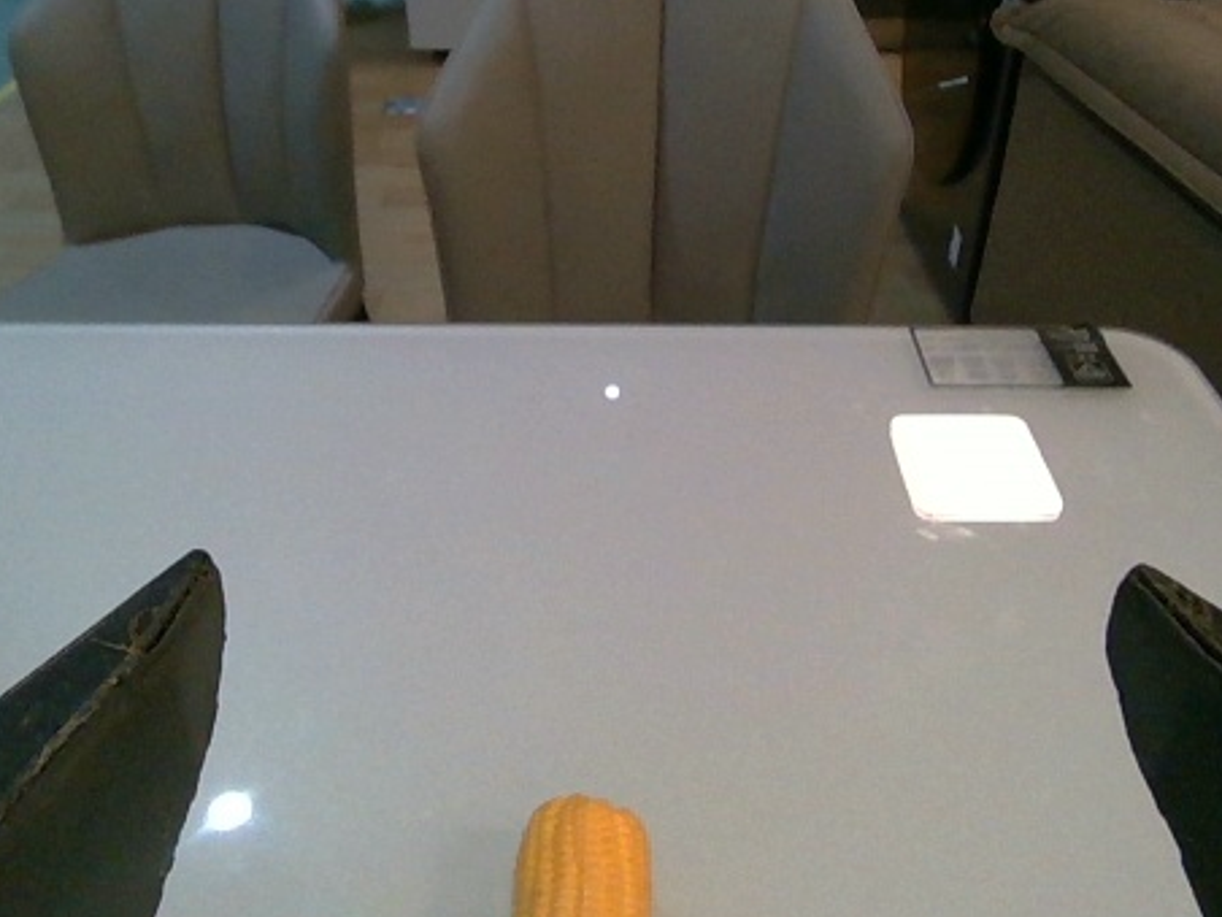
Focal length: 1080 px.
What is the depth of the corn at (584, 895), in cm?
38.4
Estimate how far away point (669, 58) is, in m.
1.00
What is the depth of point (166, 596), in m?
0.09
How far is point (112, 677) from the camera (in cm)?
8.0
